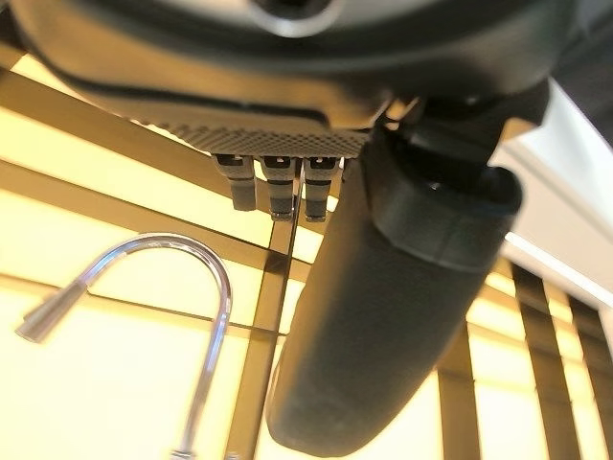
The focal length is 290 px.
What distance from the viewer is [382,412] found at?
0.252 ft

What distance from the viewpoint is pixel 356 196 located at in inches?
2.41

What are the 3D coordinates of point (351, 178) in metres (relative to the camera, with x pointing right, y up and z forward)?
(0.007, 0.014, 0.065)

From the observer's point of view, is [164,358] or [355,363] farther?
[164,358]

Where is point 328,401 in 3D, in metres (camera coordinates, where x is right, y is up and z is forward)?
(0.002, -0.042, 0.079)

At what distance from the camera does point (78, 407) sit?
0.411 meters

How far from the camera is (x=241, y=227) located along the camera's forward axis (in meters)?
0.604

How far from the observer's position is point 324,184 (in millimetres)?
159

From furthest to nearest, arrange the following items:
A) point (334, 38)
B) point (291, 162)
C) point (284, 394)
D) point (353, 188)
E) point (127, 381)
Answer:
1. point (127, 381)
2. point (291, 162)
3. point (284, 394)
4. point (353, 188)
5. point (334, 38)

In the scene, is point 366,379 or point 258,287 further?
point 258,287

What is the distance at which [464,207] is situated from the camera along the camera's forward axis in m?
0.050

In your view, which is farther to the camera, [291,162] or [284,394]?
[291,162]

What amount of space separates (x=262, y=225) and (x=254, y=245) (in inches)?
2.46

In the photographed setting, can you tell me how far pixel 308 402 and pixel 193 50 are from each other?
8.5 cm

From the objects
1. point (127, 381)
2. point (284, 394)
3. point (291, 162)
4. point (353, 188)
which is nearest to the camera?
point (353, 188)

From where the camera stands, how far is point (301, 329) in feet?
0.262

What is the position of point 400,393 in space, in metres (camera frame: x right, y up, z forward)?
(0.020, -0.037, 0.073)

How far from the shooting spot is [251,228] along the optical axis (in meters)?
0.614

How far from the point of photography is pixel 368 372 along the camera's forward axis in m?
0.071

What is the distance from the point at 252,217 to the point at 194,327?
241 millimetres

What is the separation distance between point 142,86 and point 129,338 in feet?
1.709

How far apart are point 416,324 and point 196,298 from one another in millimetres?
520
